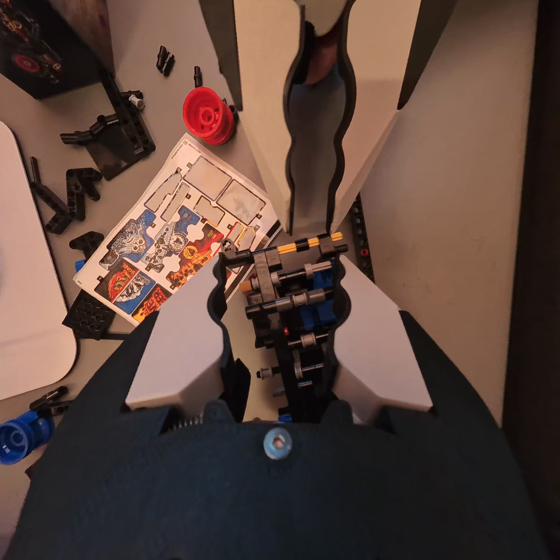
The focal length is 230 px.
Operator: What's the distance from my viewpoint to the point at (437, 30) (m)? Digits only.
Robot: 0.087
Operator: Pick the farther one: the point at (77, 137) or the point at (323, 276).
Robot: point at (77, 137)
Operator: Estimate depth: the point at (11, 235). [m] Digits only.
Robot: 0.190
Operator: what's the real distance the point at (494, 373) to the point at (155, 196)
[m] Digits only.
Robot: 0.296
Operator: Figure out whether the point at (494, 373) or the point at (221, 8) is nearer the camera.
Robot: point at (221, 8)
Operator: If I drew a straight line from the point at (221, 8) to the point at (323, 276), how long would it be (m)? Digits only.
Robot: 0.126
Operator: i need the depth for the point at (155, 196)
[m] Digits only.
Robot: 0.189
